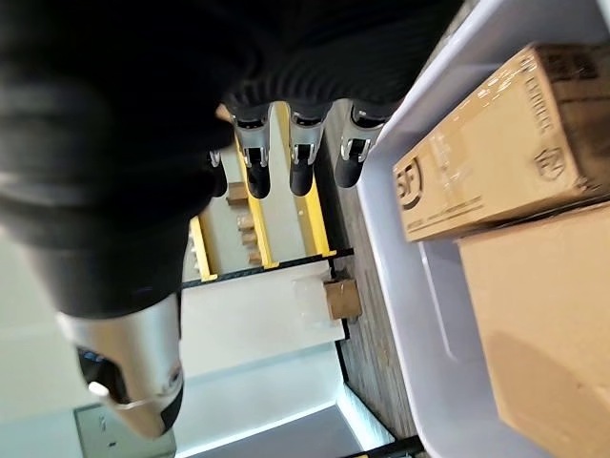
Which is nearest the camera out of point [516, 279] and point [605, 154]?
point [605, 154]
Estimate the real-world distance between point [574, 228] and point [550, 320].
about 96 mm
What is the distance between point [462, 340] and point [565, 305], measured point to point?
about 204 mm
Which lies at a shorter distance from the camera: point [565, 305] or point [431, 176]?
point [565, 305]
